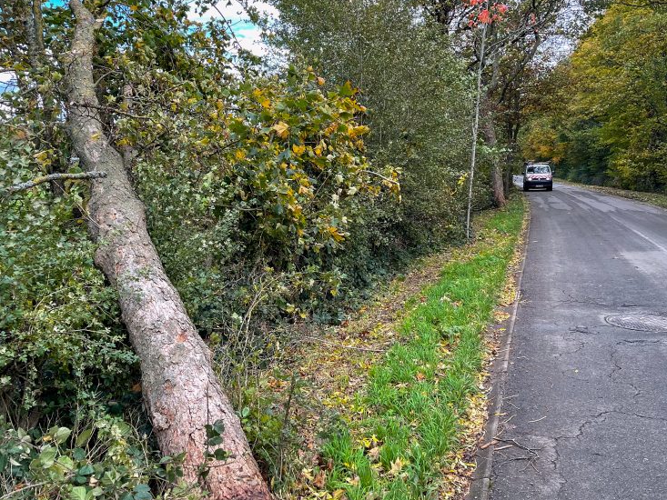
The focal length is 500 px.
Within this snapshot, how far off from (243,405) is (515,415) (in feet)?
7.44

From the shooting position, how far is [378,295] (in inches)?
340

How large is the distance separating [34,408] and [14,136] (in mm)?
1841

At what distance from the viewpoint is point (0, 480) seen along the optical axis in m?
2.67

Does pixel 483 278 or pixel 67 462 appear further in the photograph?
pixel 483 278

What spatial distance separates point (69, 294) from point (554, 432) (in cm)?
364

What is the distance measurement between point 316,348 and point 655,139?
32.1 m

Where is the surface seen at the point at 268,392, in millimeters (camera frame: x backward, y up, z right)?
(-3870, -1082, -497)

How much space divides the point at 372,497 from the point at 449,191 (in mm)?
9434

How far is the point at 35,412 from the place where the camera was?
10.9ft

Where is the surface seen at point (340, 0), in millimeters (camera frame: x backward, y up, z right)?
(-8903, 4589, 131)

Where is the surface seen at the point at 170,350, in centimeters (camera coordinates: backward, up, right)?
(-343, -68, -112)

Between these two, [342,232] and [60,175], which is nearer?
[60,175]

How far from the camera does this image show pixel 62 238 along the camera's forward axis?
3.24m

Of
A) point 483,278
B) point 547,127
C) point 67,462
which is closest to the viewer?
point 67,462

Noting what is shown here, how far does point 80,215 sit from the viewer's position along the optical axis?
4637 millimetres

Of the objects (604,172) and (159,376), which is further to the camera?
(604,172)

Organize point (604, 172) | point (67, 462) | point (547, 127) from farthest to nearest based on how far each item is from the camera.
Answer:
point (604, 172) > point (547, 127) > point (67, 462)

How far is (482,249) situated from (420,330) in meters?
6.22

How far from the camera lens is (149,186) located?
4.71 meters

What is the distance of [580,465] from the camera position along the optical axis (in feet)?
11.6

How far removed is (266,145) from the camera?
16.6 ft

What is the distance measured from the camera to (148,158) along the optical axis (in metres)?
5.27
